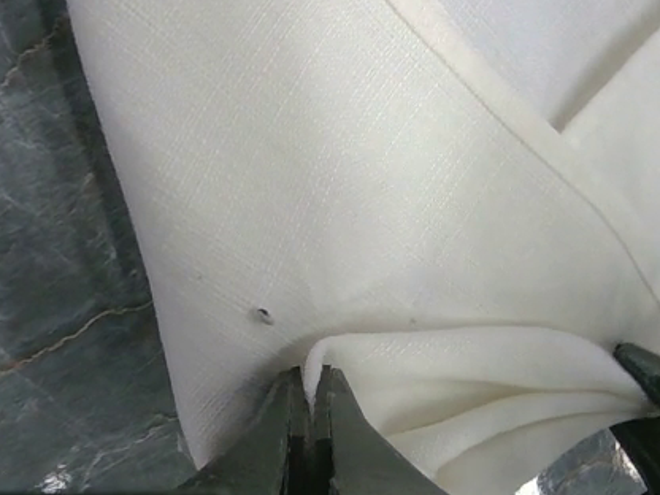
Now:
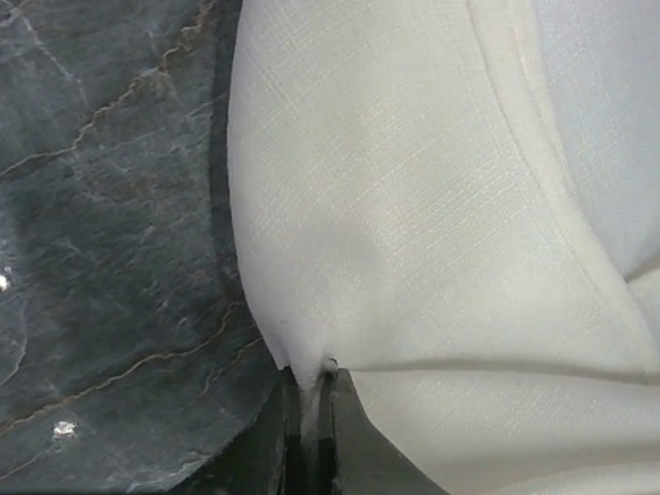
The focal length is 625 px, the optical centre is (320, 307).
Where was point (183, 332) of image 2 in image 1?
[135, 284]
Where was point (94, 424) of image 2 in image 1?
[50, 389]
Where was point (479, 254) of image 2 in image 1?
[429, 188]
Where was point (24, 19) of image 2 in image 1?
out of view
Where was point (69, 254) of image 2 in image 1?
[6, 206]
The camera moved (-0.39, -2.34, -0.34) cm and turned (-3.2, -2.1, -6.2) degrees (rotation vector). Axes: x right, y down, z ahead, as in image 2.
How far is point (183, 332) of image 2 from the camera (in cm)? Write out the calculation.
Match in image 1: (135, 284)
Lens distortion: small
Without the rotation = (135, 284) rotated by (3.2, 2.1, 6.2) degrees = (164, 231)
Shift in y = 231 - 332 = -101 px
Pixels from centre = 231 - 307 = -76 px
Depth = (focal length * move down - pixels from centre * move ahead) / shift = (625 * (-2.34) - (-76) * (-0.34)) / (-101) = (-1462.5 - 25.84) / (-101) = -1488.34 / (-101) = 14.7 cm
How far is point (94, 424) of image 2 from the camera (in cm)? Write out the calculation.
Match in image 1: (50, 389)
Lens distortion: small
Without the rotation = (50, 389) rotated by (3.2, 2.1, 6.2) degrees = (73, 325)
Shift in y = 325 - 424 = -99 px
Pixels from centre = 325 - 307 = 18 px
Depth = (focal length * move down - pixels from centre * move ahead) / shift = (625 * (-2.34) - 18 * (-0.34)) / (-99) = (-1462.5 - (-6.12)) / (-99) = -1456.38 / (-99) = 14.7 cm
